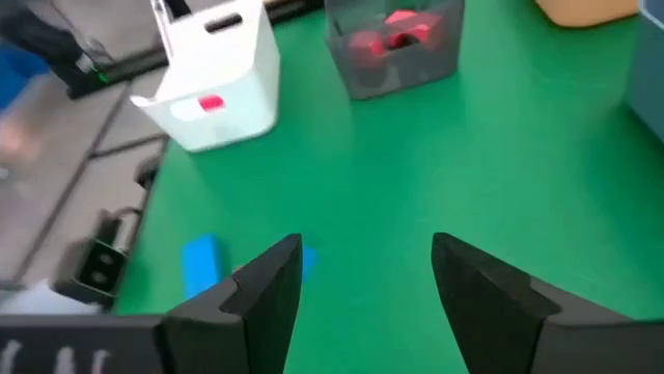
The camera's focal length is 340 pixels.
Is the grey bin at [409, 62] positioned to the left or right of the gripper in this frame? right
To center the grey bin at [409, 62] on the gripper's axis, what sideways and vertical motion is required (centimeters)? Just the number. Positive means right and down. (6.2, -5.6)
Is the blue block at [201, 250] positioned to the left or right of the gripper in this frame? left
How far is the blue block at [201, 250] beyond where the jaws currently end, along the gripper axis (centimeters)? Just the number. 14.7
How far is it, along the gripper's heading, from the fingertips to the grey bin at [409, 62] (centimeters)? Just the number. 24.8
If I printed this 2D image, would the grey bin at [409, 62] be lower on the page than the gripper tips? no
